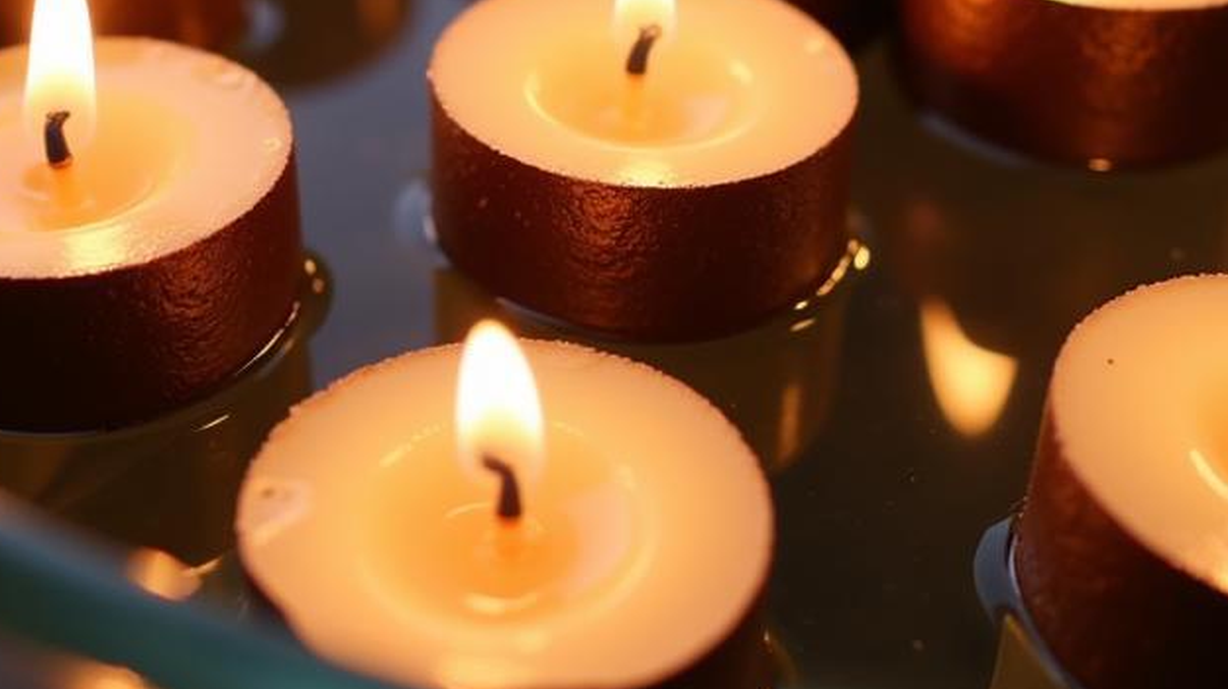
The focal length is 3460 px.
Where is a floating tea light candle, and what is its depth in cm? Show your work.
Position in the image: (517, 529)
Edges: (244, 489), (767, 564)
Apparent span = √((767 − 244)² + (564 − 489)²) = 528 px
Actual span ≈ 4.1 cm
Depth = focal length × actual span ÷ apparent span = 3460 × 4.1 ÷ 528 = 26.9 cm
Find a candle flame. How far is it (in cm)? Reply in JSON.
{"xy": [59, 52], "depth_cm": 30.2}
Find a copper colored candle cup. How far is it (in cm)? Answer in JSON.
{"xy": [1087, 65], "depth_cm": 32.3}
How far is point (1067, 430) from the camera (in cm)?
27.1
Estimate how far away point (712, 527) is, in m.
0.266
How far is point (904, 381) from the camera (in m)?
0.306
